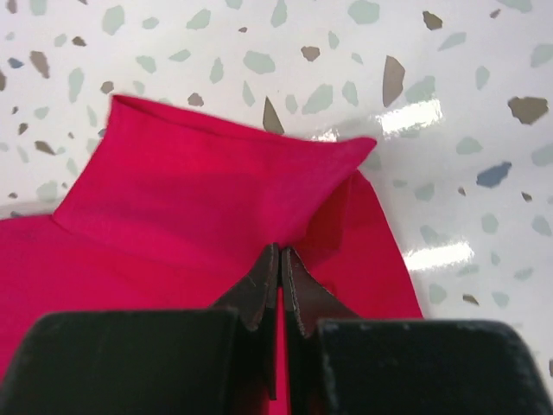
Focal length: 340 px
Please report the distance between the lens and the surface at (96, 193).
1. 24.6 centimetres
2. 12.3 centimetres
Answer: 1.
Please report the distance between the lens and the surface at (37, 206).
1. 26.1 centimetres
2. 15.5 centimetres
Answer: 1.
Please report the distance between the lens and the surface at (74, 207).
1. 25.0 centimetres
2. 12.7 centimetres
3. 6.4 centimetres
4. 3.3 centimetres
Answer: 1.
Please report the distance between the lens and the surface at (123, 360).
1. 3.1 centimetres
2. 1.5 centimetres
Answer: 1.
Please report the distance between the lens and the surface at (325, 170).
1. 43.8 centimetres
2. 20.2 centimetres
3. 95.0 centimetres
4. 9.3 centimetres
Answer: 2.
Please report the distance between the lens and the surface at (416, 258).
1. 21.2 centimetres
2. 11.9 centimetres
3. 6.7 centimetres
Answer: 1.
